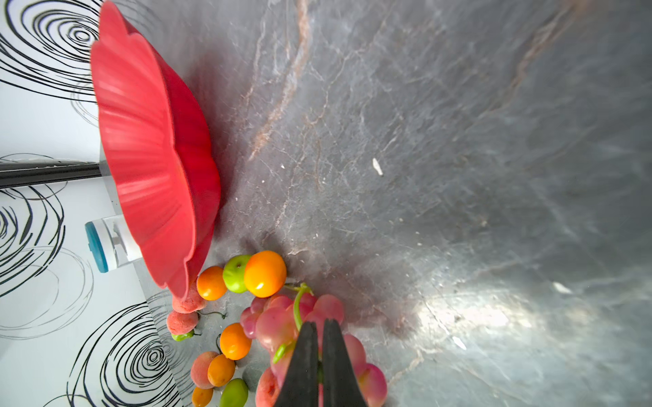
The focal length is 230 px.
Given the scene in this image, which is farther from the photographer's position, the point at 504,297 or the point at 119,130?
the point at 119,130

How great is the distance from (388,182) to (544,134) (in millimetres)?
58

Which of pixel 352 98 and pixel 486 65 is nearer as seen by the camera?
pixel 486 65

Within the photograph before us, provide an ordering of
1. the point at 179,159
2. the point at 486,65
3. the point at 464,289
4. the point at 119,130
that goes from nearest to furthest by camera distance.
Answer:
1. the point at 486,65
2. the point at 464,289
3. the point at 179,159
4. the point at 119,130

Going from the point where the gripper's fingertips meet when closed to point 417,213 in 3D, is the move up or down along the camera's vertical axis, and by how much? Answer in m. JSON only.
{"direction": "up", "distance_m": 0.045}

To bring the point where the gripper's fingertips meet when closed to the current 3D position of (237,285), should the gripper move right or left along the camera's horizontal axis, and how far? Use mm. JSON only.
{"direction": "left", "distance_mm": 66}

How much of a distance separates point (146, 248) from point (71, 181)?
62.9 centimetres

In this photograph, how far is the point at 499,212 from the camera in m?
0.09

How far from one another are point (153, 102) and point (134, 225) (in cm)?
15.6

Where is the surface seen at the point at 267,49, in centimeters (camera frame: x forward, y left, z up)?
(14.9, 3.4, 9.4)

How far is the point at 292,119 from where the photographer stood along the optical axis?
0.15 m

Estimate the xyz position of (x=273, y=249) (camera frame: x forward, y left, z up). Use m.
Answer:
(0.191, 0.038, -0.037)

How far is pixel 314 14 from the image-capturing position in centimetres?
12.2

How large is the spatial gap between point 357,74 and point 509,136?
0.230ft

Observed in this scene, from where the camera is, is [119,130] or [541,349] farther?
[119,130]

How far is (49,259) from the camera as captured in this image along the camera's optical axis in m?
0.58

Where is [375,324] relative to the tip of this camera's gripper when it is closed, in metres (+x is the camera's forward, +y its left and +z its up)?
(0.046, -0.036, -0.020)

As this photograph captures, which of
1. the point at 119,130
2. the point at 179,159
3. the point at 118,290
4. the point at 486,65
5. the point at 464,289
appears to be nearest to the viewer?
the point at 486,65

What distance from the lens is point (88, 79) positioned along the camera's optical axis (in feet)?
1.52

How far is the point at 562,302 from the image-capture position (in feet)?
0.27

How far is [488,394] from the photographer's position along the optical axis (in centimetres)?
10.6

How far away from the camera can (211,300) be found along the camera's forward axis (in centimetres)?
24.4

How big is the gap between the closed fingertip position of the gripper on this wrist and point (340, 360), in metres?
0.03

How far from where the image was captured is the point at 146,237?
297mm

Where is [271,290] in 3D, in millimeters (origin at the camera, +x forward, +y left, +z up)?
(167, 35, -61)

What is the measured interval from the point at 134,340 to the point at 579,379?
0.87 m

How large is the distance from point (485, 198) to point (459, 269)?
3.2 centimetres
